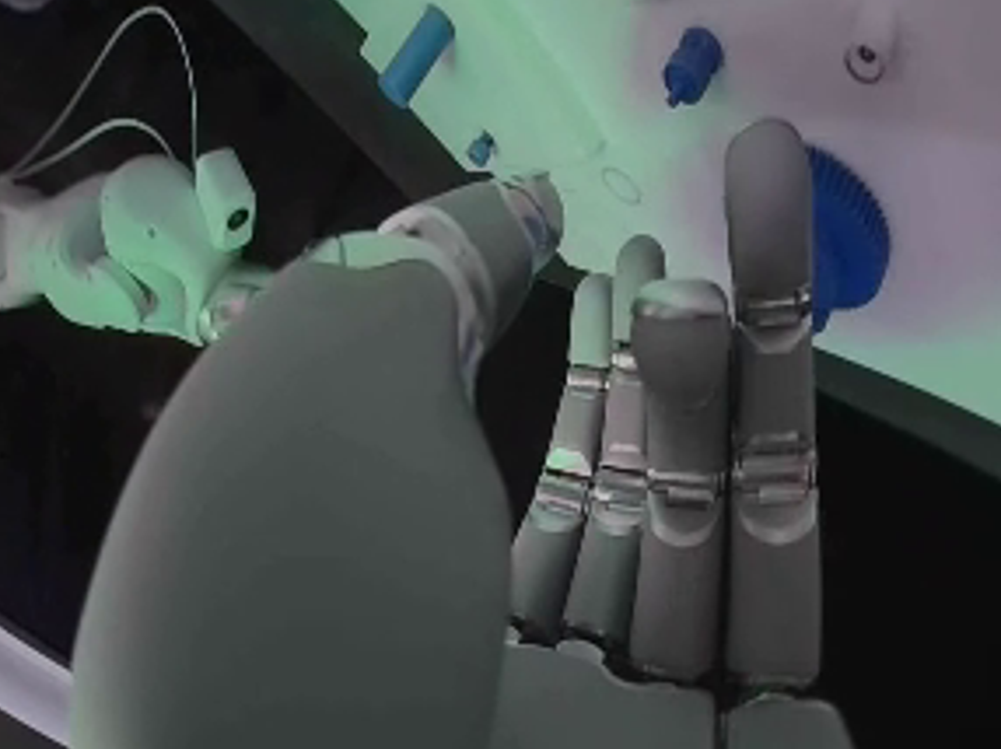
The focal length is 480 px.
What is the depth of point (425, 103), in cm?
29.8
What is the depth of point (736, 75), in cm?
12.2
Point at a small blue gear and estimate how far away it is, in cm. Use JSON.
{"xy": [855, 243], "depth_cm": 11.6}
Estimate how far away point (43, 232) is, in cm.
32.6
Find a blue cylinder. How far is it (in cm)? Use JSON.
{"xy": [435, 33], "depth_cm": 19.4}
